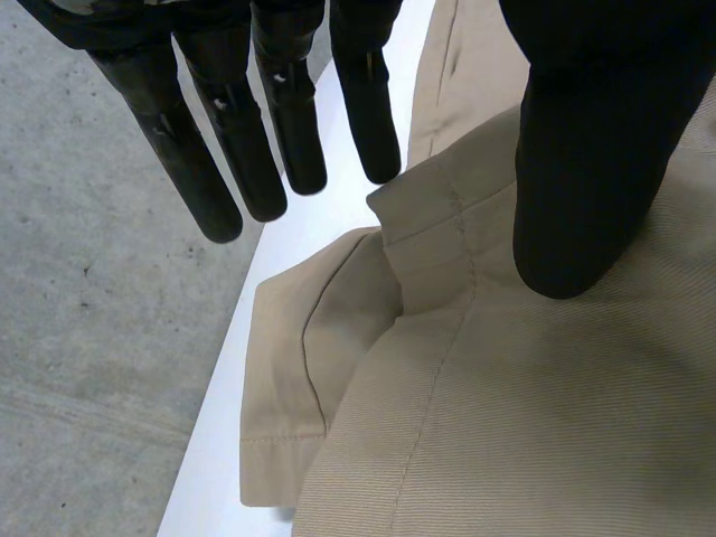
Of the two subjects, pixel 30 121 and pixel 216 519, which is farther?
pixel 30 121

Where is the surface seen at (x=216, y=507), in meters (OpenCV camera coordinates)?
(-0.109, 0.180, 0.333)

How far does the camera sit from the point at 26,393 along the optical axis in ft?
1.336

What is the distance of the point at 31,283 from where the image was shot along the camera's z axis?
442 mm

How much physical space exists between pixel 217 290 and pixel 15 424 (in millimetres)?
238

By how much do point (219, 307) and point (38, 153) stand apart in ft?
0.868

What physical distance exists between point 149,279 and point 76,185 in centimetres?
13.6

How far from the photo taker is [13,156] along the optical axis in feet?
1.560

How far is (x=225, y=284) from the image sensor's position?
1.849 ft

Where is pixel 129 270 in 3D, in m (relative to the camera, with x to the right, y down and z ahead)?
(-0.264, -0.002, 0.502)

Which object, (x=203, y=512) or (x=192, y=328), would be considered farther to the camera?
(x=192, y=328)

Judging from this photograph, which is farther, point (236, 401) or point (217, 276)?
point (217, 276)

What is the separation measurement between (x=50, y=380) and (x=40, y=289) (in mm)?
95

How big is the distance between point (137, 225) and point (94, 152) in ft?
0.340

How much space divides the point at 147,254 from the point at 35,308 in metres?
0.125

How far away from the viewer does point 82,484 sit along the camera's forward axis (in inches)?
15.99

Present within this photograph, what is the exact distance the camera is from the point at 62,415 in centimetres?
41.6

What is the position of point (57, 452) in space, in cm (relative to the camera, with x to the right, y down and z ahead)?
(-28.0, 16.8, 40.5)

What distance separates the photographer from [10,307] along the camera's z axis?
0.424 metres

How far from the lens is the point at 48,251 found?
461 millimetres

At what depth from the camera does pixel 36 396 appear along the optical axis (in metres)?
0.411
